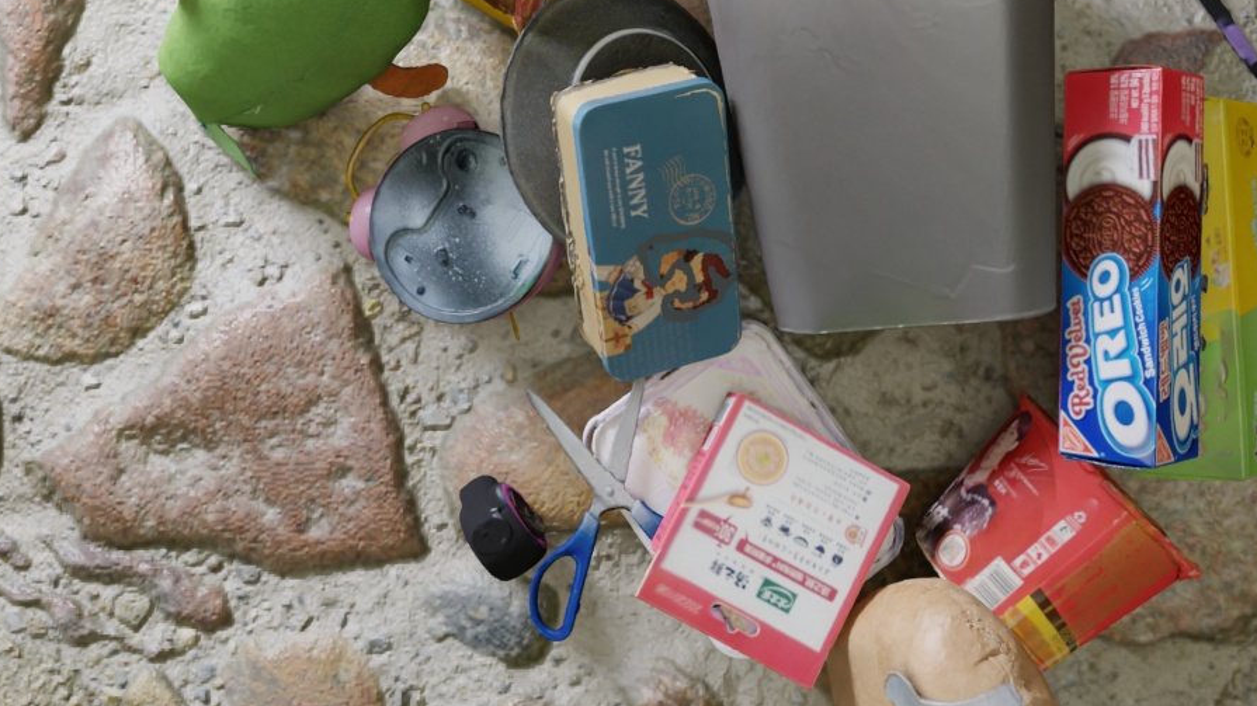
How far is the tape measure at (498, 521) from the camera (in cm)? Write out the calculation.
Edges: (469, 481), (531, 568)
True size ≈ 6.6 cm
Size in the image = √((531 − 469)² + (568 − 481)²) = 107 px
Focal length ≈ 1290 px
Distance from the camera = focal length × true size ÷ size in the image = 1290 × 6.6 ÷ 107 = 79.6 cm
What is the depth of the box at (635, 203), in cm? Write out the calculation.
Edges: (639, 69), (663, 371)
True size ≈ 17.0 cm
Size in the image = √((663 − 639)² + (371 − 69)²) = 303 px
Distance from the camera = focal length × true size ÷ size in the image = 1290 × 17.0 ÷ 303 = 72.4 cm
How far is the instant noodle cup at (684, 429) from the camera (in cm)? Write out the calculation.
Edges: (711, 358), (869, 579)
True size ≈ 16.7 cm
Size in the image = √((869 − 711)² + (579 − 358)²) = 272 px
Distance from the camera = focal length × true size ÷ size in the image = 1290 × 16.7 ÷ 272 = 79.2 cm
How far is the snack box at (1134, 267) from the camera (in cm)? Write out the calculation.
Edges: (1134, 66), (1129, 468)
True size ≈ 21.2 cm
Size in the image = √((1134 − 1129)² + (468 − 66)²) = 402 px
Distance from the camera = focal length × true size ÷ size in the image = 1290 × 21.2 ÷ 402 = 68.0 cm
